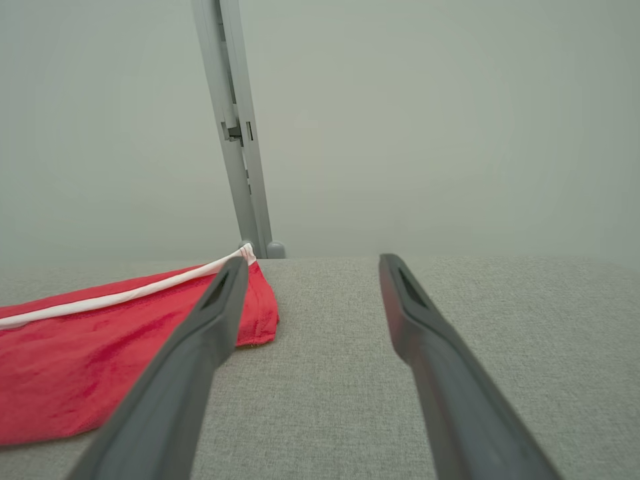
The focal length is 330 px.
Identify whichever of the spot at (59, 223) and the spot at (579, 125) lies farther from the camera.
The spot at (59, 223).

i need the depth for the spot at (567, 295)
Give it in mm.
337 mm.

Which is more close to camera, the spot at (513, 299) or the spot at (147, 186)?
The spot at (513, 299).

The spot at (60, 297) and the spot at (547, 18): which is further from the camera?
The spot at (547, 18).

